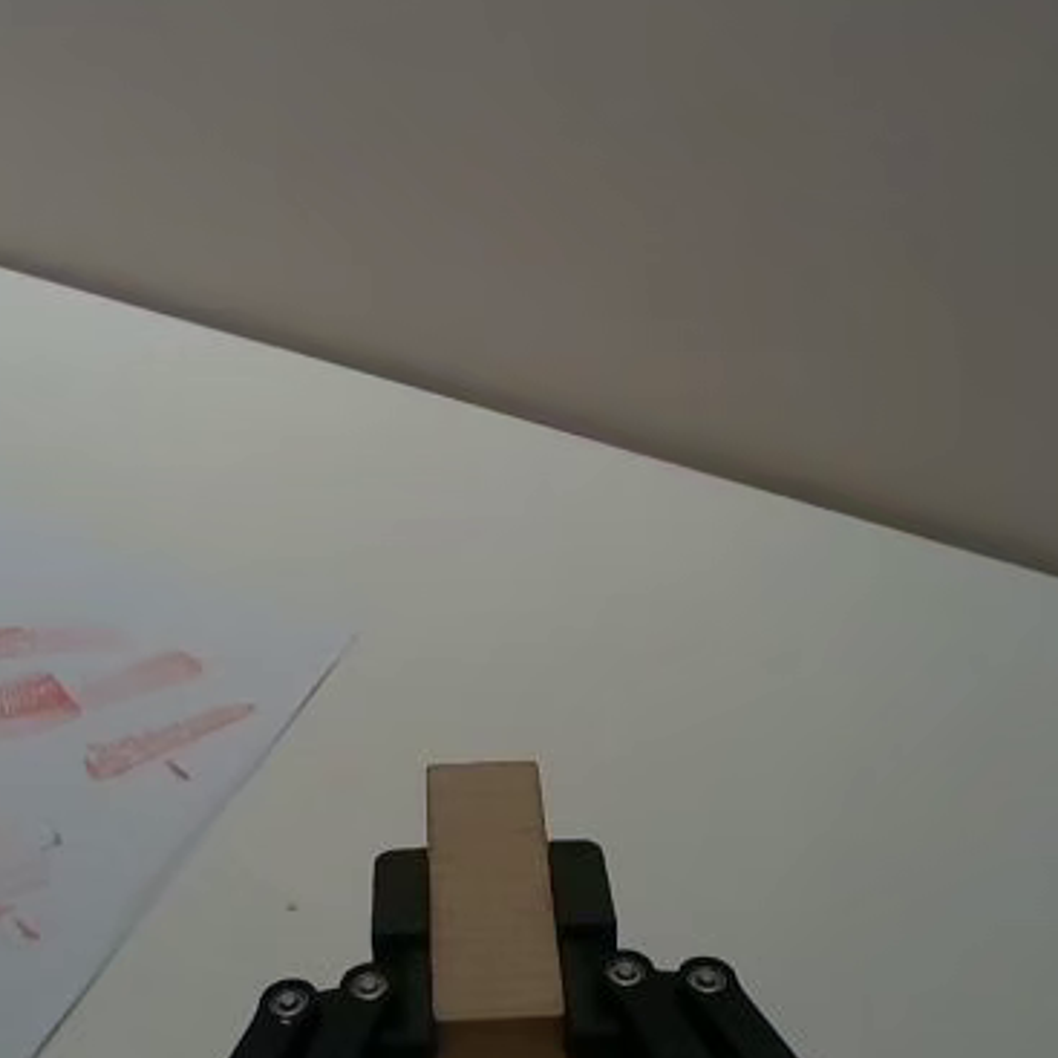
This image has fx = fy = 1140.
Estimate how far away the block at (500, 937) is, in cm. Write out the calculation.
Real size ≈ 1.7 cm
Edge pixels: (431, 940), (558, 936)
Size in the image = √((558 - 431)² + (940 - 936)²) = 127 px
Distance = focal length · real size / size in the image = 1140 · 1.7 / 127 = 15.3 cm
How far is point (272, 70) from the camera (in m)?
0.38
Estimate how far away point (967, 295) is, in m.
0.34
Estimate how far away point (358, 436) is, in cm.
39.4
